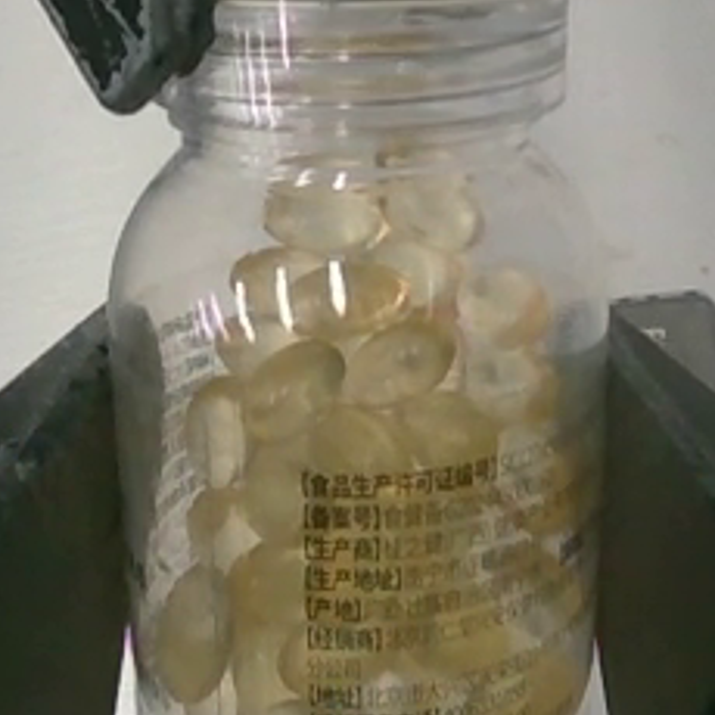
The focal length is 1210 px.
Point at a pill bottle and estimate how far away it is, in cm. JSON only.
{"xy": [362, 303], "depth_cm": 10.4}
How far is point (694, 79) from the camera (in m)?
0.373
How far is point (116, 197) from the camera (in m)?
0.380
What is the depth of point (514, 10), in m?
0.103
